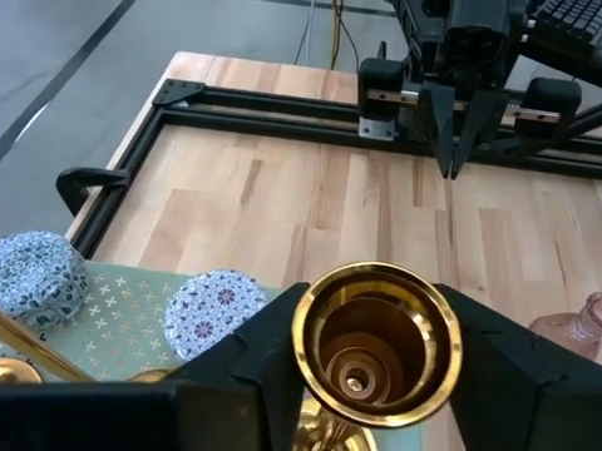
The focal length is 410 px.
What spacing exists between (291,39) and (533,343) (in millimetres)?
2451

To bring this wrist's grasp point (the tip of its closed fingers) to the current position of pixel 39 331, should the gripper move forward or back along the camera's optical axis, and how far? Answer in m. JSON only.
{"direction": "forward", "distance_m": 0.156}

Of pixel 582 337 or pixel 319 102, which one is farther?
pixel 319 102

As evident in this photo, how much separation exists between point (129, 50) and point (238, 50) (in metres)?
0.553

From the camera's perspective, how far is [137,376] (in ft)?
0.839

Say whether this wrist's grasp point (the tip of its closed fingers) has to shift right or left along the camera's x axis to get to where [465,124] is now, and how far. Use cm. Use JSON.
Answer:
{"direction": "right", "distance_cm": 12.6}

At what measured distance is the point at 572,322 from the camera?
1.196 feet

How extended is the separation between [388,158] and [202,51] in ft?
6.281

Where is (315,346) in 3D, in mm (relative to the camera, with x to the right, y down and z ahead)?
(3, 26, 86)

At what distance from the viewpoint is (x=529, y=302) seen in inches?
17.23

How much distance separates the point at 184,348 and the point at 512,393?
0.640 ft

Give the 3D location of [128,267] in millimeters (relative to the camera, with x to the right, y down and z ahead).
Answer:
(-123, 30, 302)

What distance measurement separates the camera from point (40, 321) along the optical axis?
0.253 meters

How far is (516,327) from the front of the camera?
75 millimetres

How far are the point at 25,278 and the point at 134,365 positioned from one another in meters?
0.082

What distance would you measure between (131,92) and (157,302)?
1.947 metres

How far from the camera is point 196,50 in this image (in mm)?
2178

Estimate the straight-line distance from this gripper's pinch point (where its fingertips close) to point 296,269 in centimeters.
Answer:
34.5

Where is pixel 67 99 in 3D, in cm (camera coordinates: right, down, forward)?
(-106.2, -57.4, 193.5)

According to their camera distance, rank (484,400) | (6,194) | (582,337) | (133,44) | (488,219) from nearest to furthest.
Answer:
(484,400), (582,337), (488,219), (6,194), (133,44)

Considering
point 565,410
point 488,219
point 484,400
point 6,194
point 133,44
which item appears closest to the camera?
point 565,410

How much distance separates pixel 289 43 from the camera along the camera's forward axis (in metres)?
2.250

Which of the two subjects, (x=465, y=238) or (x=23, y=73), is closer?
(x=465, y=238)

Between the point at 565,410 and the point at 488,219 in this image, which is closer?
the point at 565,410

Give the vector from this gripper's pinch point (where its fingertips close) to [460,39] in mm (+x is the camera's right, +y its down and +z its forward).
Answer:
(109, -169, 206)

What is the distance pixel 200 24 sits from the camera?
2.330m

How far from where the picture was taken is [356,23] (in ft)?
7.696
